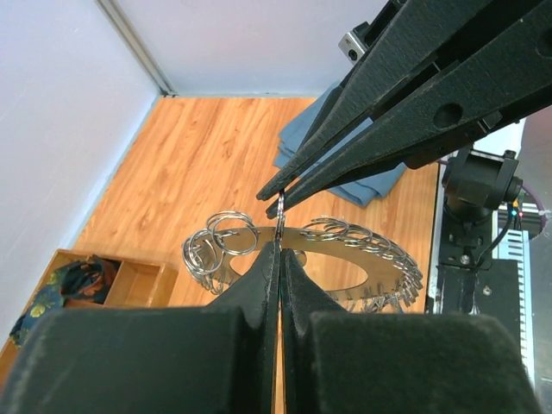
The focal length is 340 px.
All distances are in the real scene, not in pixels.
direct distance the spot at pixel column 60, row 151–the spot at pixel column 211, row 127: 32.4 cm
the spot at pixel column 111, row 156 depth value: 82.4 cm
the spot at pixel column 513, row 297 to the spot at pixel column 111, row 156 straight line: 86.1 cm
the spot at pixel column 513, row 297 z-depth: 46.0 cm
the spot at pixel column 484, row 99-to-spot at pixel column 361, row 49 depth gap: 6.1 cm
